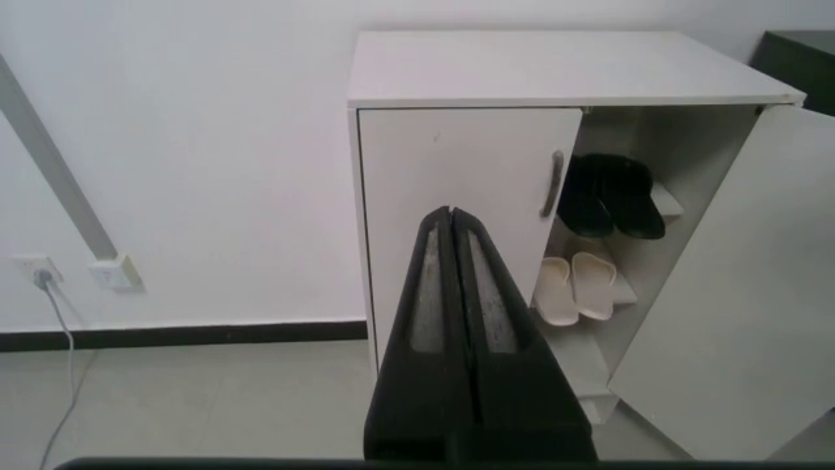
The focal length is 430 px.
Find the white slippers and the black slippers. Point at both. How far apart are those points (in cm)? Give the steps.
White slippers: at (578, 287), depth ≈ 75.1 cm
Black slippers: at (613, 209), depth ≈ 61.1 cm
Difference across the image ≈ 12.7 cm
Depth difference = 75.1 - 61.1 = 14.0 cm
Distance = √(difference across the image² + depth difference²) = √(12.7² + 14.0²) = 18.9 cm
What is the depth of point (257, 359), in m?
1.002
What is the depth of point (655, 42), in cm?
59.6
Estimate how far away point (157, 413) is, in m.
0.917
